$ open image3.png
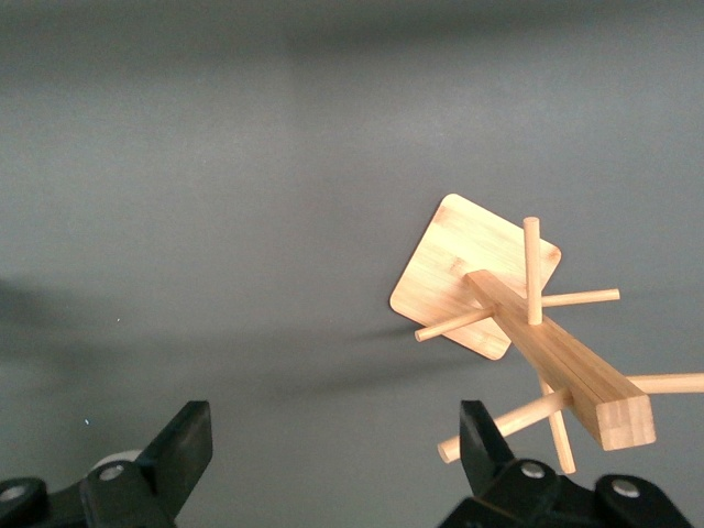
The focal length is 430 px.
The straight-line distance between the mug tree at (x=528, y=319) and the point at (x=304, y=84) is 369 mm.
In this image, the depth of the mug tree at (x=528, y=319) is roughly 313 mm.
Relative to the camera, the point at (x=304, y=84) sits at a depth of 502 mm.
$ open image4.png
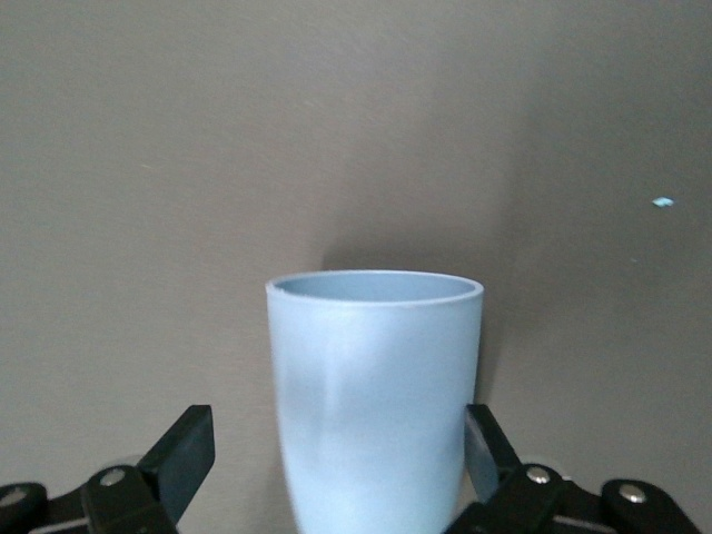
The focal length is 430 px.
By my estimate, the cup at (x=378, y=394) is 136 mm from the camera.
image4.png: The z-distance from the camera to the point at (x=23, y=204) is 207 mm.
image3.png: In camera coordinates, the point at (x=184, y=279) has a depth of 551 mm.
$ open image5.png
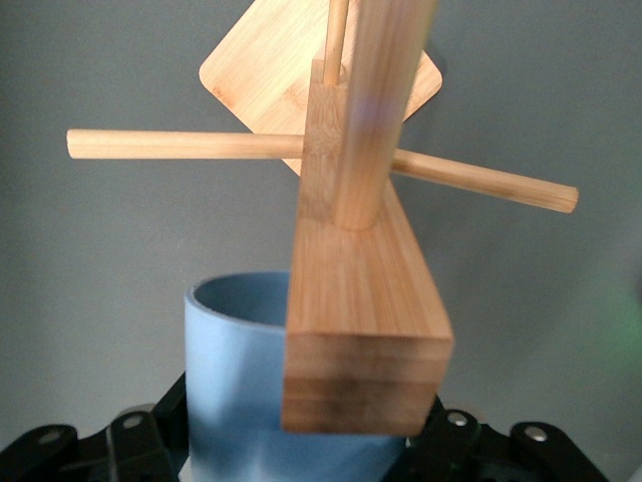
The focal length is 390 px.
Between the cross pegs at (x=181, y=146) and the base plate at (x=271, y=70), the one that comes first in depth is the cross pegs.
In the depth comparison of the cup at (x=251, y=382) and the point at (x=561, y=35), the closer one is the cup at (x=251, y=382).
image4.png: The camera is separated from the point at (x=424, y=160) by 193 mm.
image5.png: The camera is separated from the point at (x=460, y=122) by 371 mm.
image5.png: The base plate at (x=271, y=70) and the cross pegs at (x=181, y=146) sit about 224 mm from each other.
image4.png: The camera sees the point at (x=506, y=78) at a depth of 189 mm.
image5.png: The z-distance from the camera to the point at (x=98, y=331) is 508 mm.
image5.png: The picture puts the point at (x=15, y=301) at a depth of 480 mm.
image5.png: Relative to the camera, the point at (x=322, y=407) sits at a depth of 65 mm.
